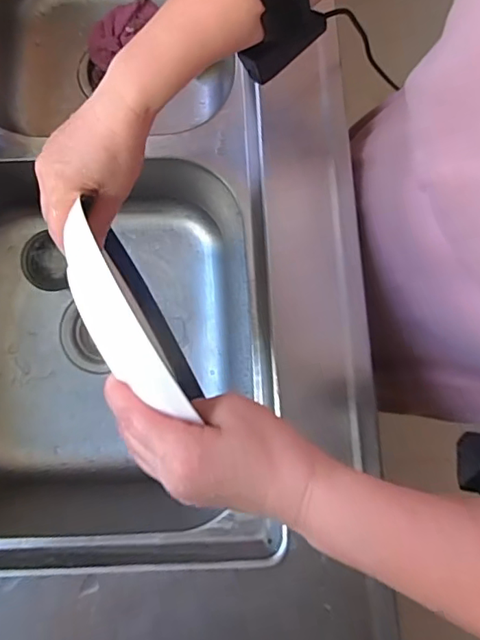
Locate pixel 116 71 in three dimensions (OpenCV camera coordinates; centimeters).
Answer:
(-9.0, -18.2, 34.1)

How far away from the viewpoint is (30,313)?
0.668 metres

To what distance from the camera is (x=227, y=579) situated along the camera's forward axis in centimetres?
51.5

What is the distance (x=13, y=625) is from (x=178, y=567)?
0.143 meters

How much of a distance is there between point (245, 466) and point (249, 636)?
265mm

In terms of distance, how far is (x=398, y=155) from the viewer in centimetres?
42.5

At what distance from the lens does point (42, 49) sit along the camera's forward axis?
2.105 ft

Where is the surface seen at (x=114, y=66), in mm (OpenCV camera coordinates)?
(-92, -186, 340)

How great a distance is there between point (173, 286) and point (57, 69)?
34.4 cm

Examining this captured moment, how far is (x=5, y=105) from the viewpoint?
0.626 metres

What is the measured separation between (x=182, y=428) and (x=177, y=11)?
268mm

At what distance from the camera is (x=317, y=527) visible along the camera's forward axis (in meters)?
0.336

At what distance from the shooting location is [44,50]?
2.108 feet

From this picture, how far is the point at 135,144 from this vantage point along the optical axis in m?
0.359

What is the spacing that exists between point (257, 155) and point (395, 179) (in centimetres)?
15.5

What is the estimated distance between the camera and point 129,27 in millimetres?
662

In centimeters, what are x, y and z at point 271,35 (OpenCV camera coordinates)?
(2.2, -21.1, 35.0)

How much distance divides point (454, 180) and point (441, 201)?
3.2 centimetres
